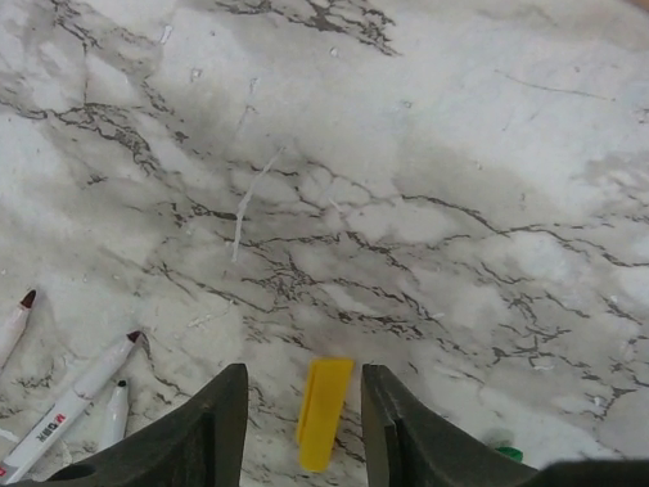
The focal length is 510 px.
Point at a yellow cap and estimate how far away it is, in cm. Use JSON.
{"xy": [329, 373], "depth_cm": 17.6}
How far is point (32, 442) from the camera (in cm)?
19.2
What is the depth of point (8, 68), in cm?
18.2
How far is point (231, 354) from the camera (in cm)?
18.6
